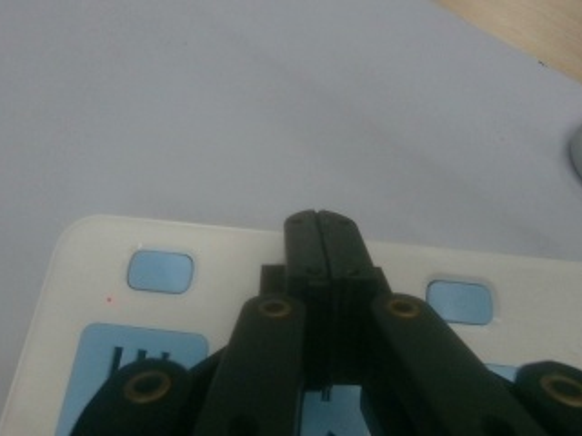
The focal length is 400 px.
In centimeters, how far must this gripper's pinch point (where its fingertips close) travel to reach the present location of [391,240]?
4.7

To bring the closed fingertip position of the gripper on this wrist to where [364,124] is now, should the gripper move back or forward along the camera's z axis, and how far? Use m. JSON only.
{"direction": "forward", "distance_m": 0.052}

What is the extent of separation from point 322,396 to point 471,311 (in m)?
0.053

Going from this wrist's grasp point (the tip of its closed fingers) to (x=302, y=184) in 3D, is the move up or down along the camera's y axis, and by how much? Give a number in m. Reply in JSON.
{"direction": "up", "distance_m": 0.022}

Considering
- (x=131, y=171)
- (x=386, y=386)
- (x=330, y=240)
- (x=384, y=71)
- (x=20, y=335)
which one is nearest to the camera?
(x=386, y=386)

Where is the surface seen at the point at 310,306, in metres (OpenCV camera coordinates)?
(0.004, 0.017, 0.078)

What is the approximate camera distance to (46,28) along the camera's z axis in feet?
0.566

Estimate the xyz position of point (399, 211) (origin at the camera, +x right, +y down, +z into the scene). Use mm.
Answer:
(41, -2, 151)

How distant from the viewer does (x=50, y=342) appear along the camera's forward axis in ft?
0.333

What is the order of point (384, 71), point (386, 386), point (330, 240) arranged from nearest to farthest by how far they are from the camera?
point (386, 386), point (330, 240), point (384, 71)

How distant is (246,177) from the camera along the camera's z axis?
15.3 cm

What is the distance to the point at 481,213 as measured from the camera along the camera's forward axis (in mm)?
153

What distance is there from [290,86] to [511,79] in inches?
3.90

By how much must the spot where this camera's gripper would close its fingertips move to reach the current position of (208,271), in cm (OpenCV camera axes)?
(-2.9, 0.6, -0.2)

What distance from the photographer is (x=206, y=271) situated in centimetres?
11.0

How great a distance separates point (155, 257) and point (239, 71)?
9.6cm

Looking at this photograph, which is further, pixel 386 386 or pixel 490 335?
pixel 490 335

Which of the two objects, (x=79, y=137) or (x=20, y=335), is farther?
(x=79, y=137)

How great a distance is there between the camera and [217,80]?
0.168m

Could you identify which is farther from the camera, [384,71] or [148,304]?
[384,71]

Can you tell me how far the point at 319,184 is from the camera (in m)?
0.154

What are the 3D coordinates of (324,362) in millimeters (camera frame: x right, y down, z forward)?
(7, 30, 81)

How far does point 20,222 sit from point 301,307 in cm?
12.3

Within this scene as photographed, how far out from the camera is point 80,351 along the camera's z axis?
10.1cm

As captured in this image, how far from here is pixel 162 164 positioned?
15.2 cm

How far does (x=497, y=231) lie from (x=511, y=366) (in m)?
0.060

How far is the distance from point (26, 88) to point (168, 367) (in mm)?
158
